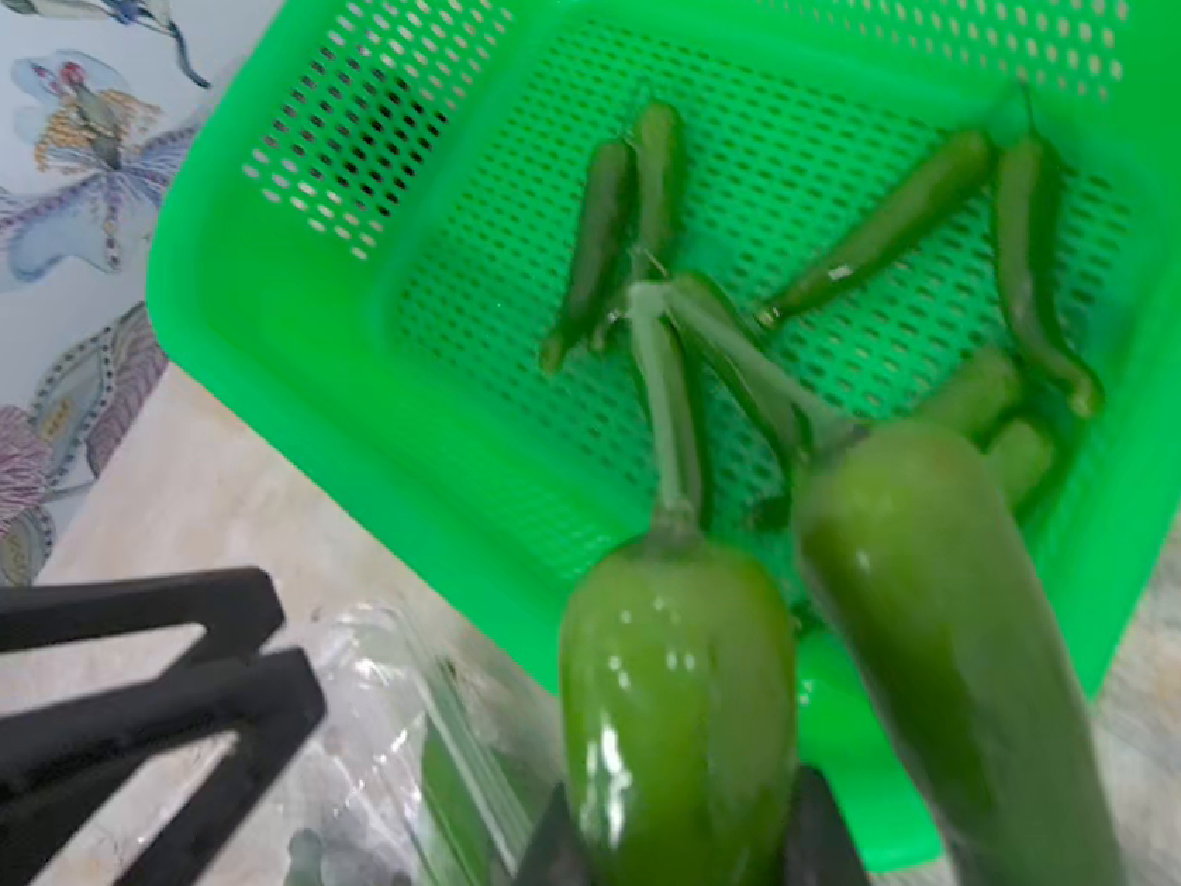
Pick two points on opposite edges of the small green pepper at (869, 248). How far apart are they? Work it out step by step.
Actual span ≈ 8.9 cm
Edge pixels: (797, 315), (988, 140)
Apparent span = √((988 - 797)² + (315 - 140)²) = 259 px
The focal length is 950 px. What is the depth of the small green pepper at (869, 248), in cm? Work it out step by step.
Distance = focal length × actual span / apparent span = 950 × 8.9 / 259 = 32.6 cm
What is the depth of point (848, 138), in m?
0.382
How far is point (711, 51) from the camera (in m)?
0.426
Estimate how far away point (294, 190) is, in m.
0.412
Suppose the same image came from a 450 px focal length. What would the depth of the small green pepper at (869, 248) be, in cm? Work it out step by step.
Distance = focal length × actual span / apparent span = 450 × 8.9 / 259 = 15.5 cm
